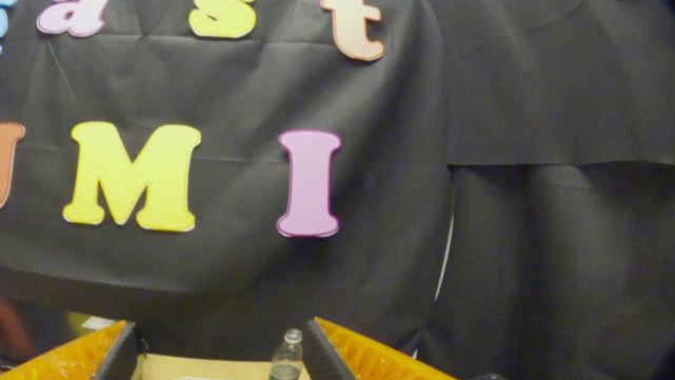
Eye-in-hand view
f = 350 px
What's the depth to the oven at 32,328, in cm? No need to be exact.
34
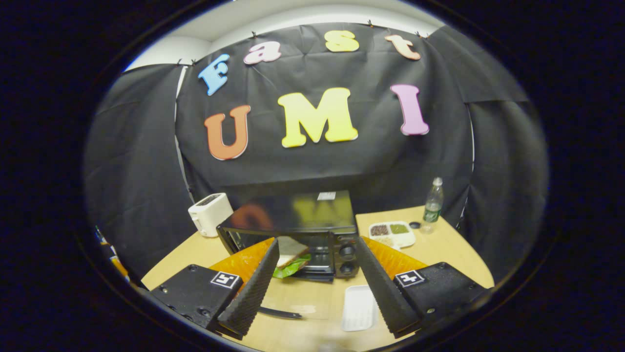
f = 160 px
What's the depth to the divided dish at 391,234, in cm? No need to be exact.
47
